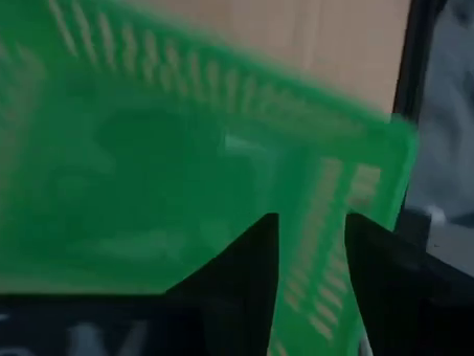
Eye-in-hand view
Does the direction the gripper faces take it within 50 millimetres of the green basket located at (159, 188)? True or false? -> False
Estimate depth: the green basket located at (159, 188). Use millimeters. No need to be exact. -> 165 millimetres
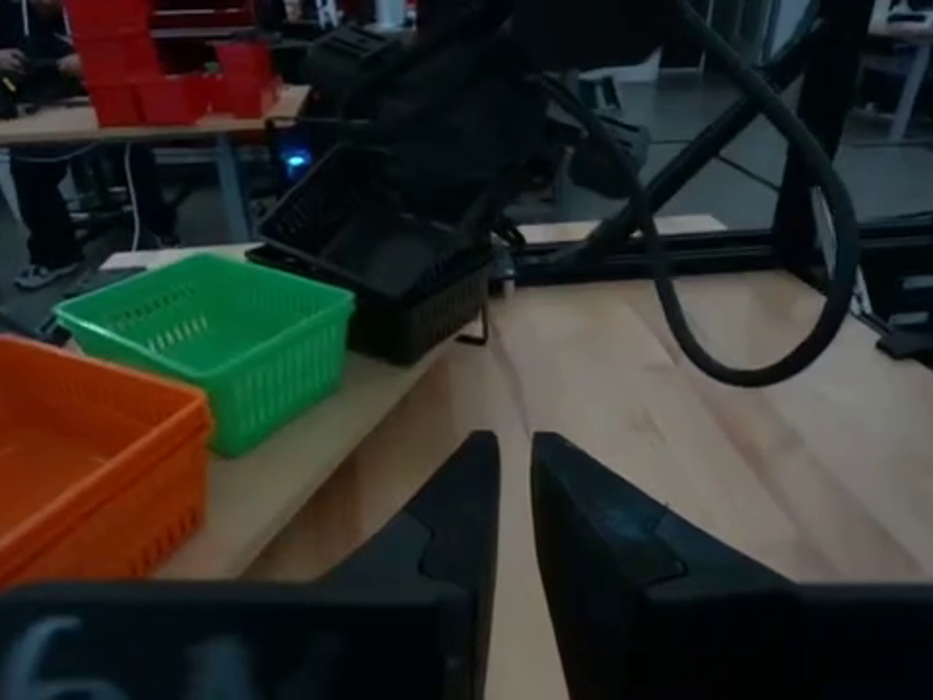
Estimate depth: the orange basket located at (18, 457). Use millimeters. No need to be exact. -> 332 millimetres
